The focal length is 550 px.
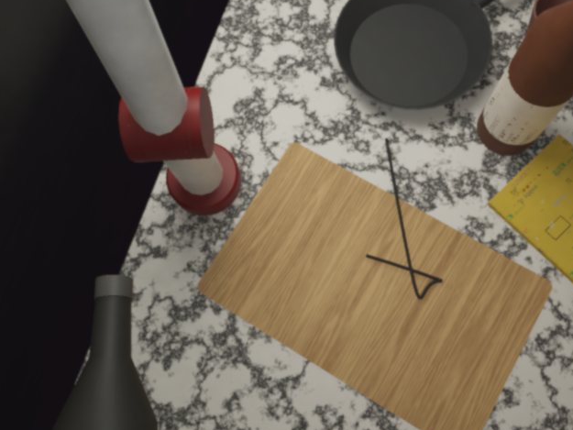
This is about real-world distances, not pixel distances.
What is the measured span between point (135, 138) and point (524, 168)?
547mm

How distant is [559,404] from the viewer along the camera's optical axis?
27.90 inches

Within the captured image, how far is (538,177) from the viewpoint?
78.5cm

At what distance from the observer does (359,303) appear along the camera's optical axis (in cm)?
76.5

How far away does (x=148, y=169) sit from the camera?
114.1 cm

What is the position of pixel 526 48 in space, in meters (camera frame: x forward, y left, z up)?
(0.614, -0.273, 0.190)

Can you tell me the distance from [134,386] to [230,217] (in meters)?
0.416

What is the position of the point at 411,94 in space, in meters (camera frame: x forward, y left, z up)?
(0.846, -0.194, 0.187)

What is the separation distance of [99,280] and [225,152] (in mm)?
389

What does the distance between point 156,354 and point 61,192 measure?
0.975 feet

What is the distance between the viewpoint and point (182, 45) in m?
1.133

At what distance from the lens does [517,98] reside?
0.674m

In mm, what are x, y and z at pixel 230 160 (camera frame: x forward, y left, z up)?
(805, 82, 79)

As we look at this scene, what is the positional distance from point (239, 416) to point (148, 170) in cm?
58.5

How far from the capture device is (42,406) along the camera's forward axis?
0.988 m

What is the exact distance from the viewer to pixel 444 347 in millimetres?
740

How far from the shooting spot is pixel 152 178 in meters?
1.171
